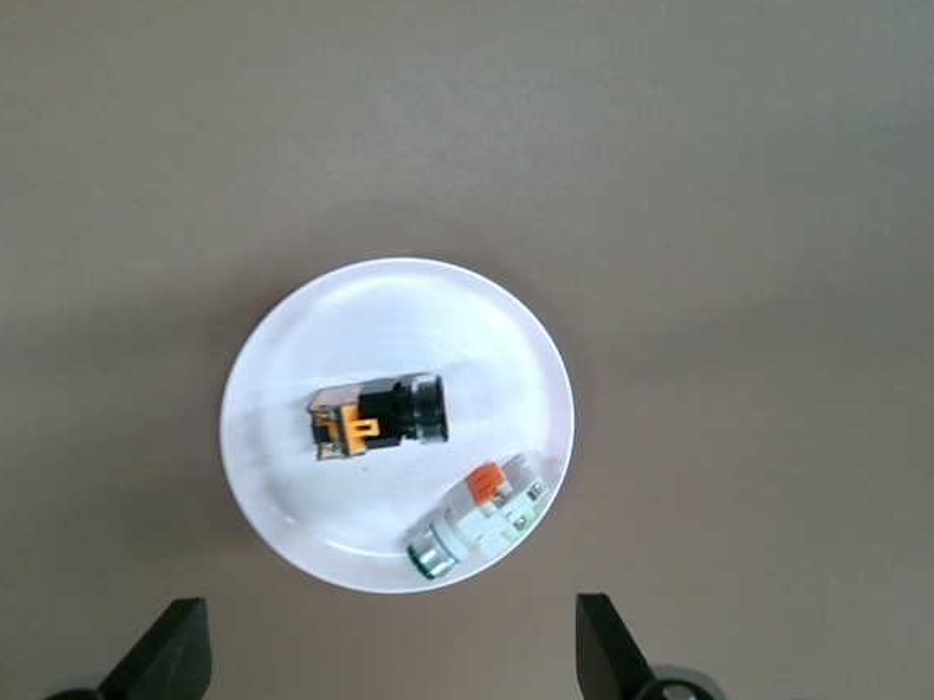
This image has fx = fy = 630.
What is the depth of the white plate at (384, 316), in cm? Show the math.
Physical size ≈ 18.5 cm
Opposite edges: (221, 425), (573, 425)
Size in the image = 573 - 221 = 352 px
Distance = focal length * physical size / size in the image = 630 * 18.5 / 352 = 33.1 cm
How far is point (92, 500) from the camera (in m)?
0.334
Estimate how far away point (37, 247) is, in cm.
29.9
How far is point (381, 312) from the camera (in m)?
0.324
